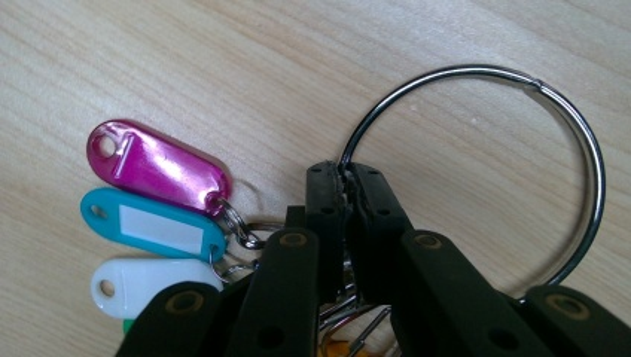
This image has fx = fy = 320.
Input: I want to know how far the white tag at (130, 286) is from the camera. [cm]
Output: 10.9 centimeters
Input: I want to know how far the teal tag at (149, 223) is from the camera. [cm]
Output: 10.4 centimeters
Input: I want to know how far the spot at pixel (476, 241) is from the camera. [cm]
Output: 11.2 centimeters
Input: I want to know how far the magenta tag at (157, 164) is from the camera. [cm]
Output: 10.1 centimeters
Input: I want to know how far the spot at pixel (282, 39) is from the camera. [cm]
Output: 9.8 centimeters
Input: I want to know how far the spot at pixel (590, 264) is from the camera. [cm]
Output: 11.5 centimeters
